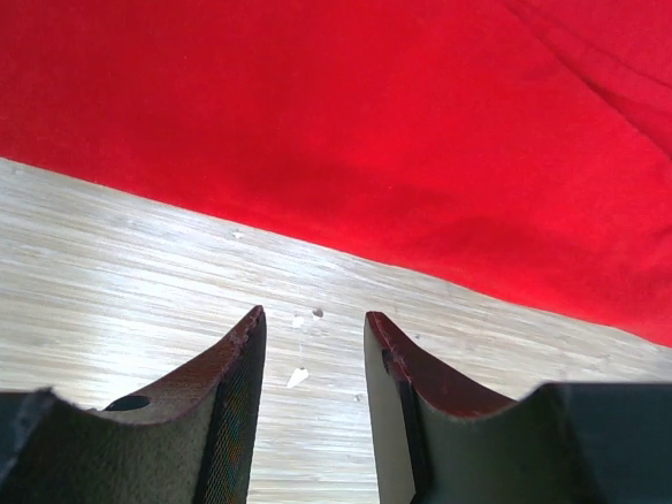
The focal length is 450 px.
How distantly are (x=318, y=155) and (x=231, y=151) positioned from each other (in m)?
0.034

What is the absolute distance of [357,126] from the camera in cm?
18.0

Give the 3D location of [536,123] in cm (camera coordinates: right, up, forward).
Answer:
(8.9, 5.7, 20.1)

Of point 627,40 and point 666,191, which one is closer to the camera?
point 627,40

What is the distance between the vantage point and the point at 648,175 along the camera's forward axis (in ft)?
0.768

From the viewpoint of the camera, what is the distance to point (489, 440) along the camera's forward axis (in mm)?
47

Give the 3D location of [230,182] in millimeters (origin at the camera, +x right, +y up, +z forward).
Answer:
(-41, 27, 177)

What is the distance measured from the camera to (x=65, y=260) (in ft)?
0.579

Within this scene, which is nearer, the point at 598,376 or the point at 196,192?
the point at 196,192

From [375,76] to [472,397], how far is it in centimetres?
13.2

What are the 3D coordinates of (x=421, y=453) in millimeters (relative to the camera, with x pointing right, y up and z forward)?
(12, -29, 65)

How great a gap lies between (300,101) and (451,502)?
14.3 centimetres

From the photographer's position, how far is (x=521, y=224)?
0.228 meters

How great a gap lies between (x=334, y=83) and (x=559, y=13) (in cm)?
9.3

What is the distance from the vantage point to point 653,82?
206 millimetres

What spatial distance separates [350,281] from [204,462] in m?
0.162

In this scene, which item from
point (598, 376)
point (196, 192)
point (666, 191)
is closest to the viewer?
point (196, 192)

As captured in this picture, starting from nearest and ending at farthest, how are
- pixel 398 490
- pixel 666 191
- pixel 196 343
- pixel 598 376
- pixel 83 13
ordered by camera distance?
pixel 398 490 → pixel 83 13 → pixel 196 343 → pixel 666 191 → pixel 598 376

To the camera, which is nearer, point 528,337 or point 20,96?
point 20,96

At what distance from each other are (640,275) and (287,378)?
0.699 feet

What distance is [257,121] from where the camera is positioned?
167 millimetres

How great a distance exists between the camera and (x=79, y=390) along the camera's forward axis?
21.2cm

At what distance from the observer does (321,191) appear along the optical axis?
0.189 m
